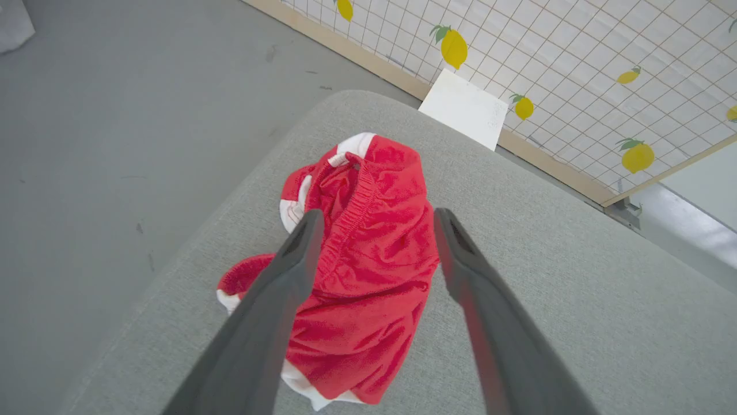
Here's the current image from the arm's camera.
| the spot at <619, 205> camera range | 35.2 inches |
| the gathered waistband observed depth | 9.0 inches |
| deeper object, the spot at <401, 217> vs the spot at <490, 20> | the spot at <490, 20> |
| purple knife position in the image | not in frame |
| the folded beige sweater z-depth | not in the image |
